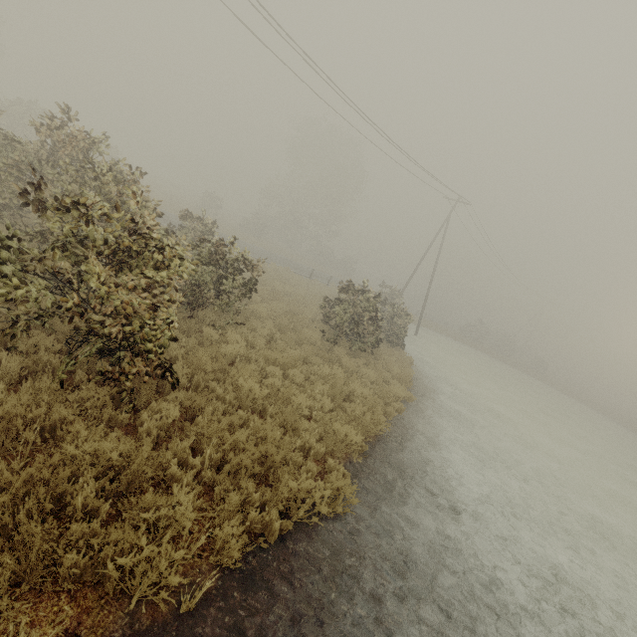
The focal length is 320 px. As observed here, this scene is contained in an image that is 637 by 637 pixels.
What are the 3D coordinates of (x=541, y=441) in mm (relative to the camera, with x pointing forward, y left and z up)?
(16109, -11302, -6217)

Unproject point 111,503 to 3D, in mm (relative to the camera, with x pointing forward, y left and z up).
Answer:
(3775, 2448, -2189)

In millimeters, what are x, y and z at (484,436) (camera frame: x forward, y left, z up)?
(12375, -6439, -4583)

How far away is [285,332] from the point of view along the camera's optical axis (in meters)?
11.6

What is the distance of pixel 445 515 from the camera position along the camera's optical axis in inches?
261

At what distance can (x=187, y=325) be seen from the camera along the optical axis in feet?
27.5

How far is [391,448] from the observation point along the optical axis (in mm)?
8047

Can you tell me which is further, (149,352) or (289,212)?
(289,212)

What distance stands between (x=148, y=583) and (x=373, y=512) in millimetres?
3846

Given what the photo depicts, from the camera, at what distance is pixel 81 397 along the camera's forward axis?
4.75 metres

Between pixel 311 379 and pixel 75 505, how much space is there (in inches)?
244

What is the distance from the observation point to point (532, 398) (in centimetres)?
2775

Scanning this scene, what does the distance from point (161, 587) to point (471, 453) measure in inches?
382

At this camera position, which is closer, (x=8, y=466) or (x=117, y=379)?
(x=8, y=466)

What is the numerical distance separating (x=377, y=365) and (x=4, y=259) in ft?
34.9

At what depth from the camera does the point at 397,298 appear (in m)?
27.6

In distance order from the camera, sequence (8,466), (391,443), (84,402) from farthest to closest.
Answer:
(391,443) → (84,402) → (8,466)

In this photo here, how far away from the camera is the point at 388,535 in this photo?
535 cm

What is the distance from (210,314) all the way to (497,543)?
8.80m

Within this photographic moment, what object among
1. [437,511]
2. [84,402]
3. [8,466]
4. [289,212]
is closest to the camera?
[8,466]

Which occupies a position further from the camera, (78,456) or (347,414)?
(347,414)
